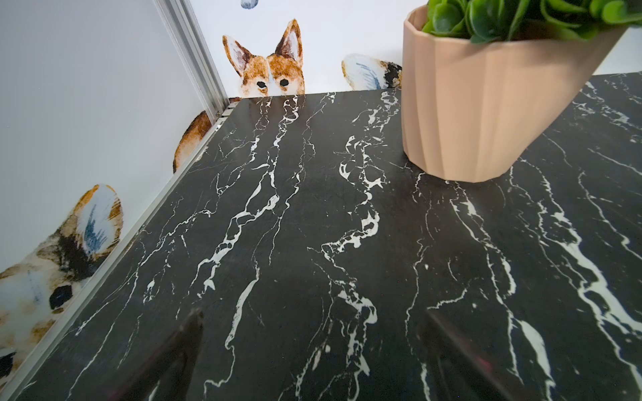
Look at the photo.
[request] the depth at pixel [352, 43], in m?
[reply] It's 0.368 m away.
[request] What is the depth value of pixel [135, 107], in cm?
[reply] 31.2 cm from the camera.
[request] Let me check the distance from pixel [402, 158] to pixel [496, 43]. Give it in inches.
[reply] Roughly 5.4 in.
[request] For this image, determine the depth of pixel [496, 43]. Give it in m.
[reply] Depth: 0.129 m.
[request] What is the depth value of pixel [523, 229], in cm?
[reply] Maybe 18.3 cm.
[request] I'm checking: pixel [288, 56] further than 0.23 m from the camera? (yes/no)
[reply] yes
